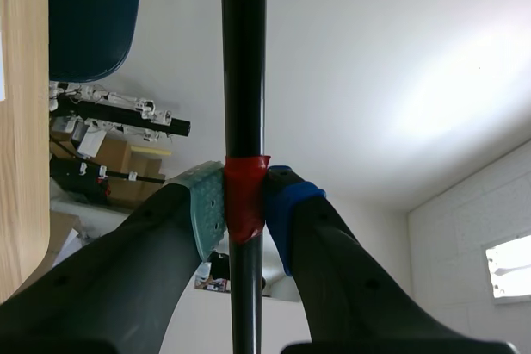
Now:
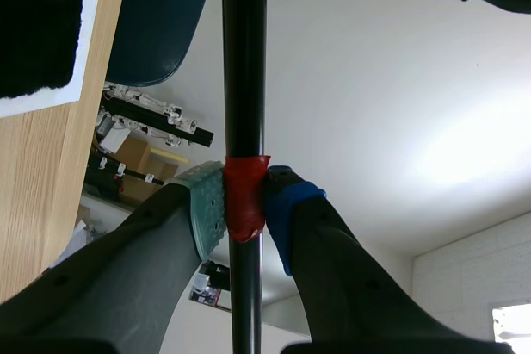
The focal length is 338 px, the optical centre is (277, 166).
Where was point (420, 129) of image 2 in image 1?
[393, 86]
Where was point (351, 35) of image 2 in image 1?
[310, 0]
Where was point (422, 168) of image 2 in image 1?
[402, 124]
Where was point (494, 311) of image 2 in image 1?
[487, 251]
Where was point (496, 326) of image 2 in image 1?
[490, 265]
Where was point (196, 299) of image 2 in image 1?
[203, 286]
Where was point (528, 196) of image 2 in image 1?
[507, 137]
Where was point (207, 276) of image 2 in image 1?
[210, 264]
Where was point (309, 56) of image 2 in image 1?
[271, 28]
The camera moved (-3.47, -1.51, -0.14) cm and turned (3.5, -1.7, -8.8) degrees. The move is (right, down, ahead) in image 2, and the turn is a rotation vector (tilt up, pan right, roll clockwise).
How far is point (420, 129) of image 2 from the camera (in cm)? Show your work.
Same point in image 1: (393, 86)
Lens distortion: small
Corrected for the turn = (393, 86) rotated by (-3.5, 1.7, 8.8) degrees = (412, 126)
Disparity in x = 412 - 420 = -8 px, too small to triangulate
Estimated depth ≈ 162.4 cm
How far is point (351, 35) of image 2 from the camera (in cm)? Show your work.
Same point in image 1: (310, 0)
Lens distortion: small
Corrected for the turn = (310, 0) rotated by (-3.5, 1.7, 8.8) degrees = (342, 32)
Disparity in x = 342 - 351 = -9 px, too small to triangulate
Estimated depth ≈ 131.0 cm
